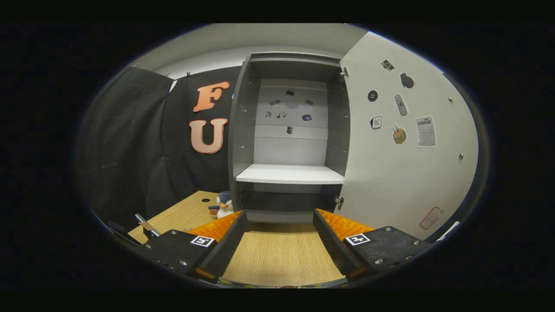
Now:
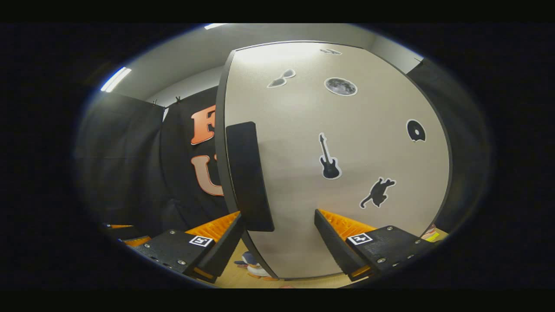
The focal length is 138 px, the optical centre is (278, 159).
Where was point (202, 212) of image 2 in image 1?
[188, 170]
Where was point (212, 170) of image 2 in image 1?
[206, 132]
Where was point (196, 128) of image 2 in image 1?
[200, 99]
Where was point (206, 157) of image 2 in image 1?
[203, 122]
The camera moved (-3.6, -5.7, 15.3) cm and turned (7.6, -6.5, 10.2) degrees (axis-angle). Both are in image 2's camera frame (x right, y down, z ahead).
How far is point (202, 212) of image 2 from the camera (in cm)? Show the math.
Match in image 1: (188, 170)
Lens distortion: too large to triangulate
Depth ≈ 61.2 cm
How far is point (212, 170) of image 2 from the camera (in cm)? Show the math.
Match in image 1: (206, 132)
Lens distortion: too large to triangulate
Depth ≈ 61.8 cm
